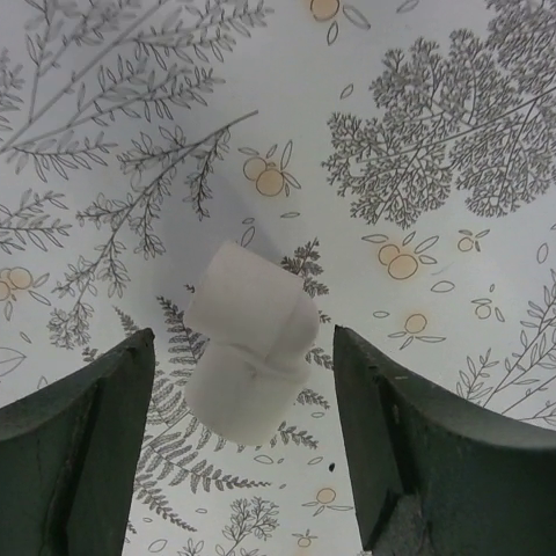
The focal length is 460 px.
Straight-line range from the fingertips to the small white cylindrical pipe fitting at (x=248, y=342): 4 millimeters.
